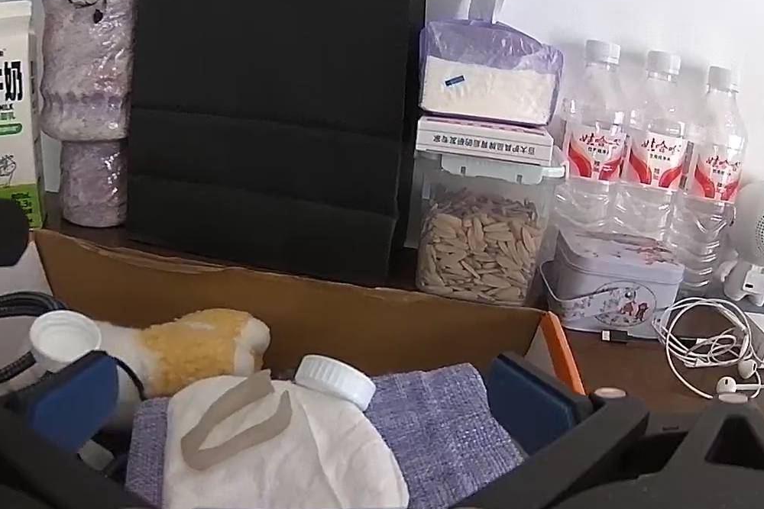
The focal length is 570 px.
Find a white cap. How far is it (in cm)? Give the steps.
Location: (318, 372)
Edge pixels: (299, 365), (373, 394)
Apparent span = √((373 − 299)² + (394 − 365)²) = 79 px
Real span ≈ 2.9 cm
Depth = focal length × real span ÷ apparent span = 570 × 2.9 ÷ 79 = 20.9 cm
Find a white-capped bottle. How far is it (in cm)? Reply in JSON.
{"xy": [649, 190], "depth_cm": 44.2}
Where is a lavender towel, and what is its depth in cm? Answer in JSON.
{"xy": [437, 424], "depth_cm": 20.0}
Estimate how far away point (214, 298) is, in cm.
33.0
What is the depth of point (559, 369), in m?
0.238
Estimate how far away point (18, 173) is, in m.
0.520
